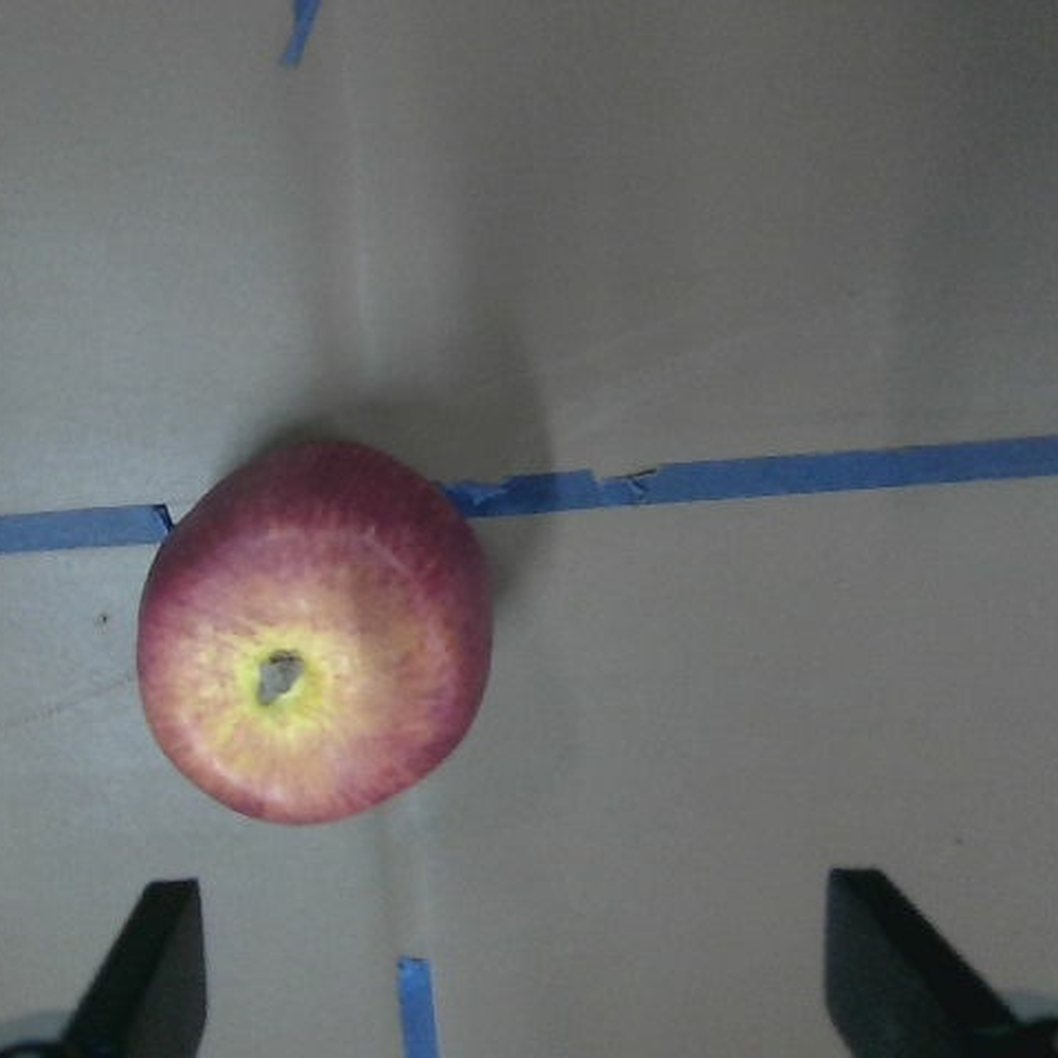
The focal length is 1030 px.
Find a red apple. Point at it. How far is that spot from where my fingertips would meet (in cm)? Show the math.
Where the fingertips would meet: pixel (507, 898), depth ≈ 16.0 cm
Red apple: pixel (318, 605), depth ≈ 18.8 cm
Forward = object depth − fingertip depth = 18.8 − 16.0 = 2.8 cm
Right of the fingertips ≈ -3.3 cm
Down from the fingertips ≈ -4.4 cm
Distance = √(forward² + right² + down²) = √(2.8² + (-3.3)² + (-4.4)²) = 6.2 cm
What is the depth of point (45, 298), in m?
0.231
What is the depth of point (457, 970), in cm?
29.4
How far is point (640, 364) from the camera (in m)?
0.235
